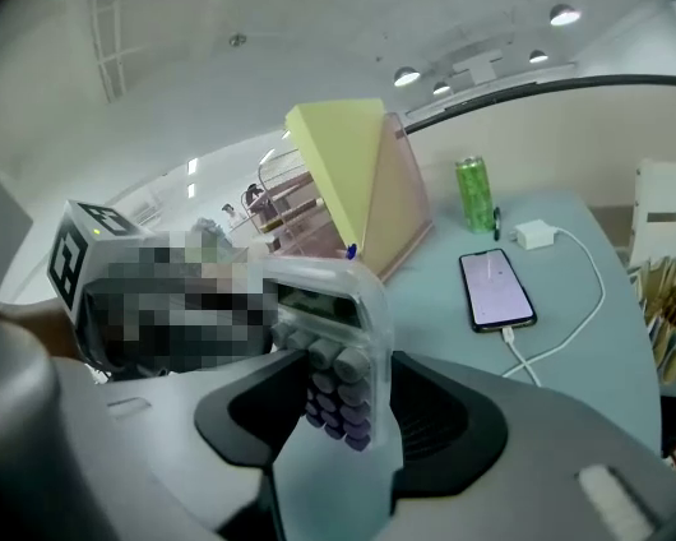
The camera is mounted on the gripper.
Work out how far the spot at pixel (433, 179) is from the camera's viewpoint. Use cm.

~53.3 cm

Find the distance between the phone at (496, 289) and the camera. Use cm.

~20.8 cm

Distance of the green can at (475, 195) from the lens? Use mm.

~291 mm

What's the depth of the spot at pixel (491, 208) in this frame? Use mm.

~299 mm

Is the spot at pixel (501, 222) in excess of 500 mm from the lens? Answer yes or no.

No

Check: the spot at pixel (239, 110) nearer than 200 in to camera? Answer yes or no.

Yes

